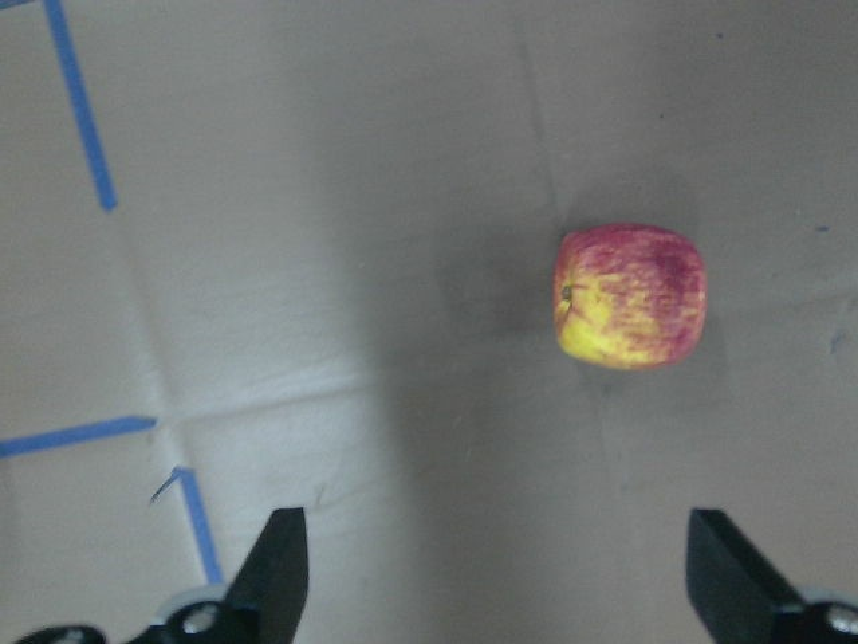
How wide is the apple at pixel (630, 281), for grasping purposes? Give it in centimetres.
7.0 cm.

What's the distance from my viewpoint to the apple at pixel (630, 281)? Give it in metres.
0.284 m.

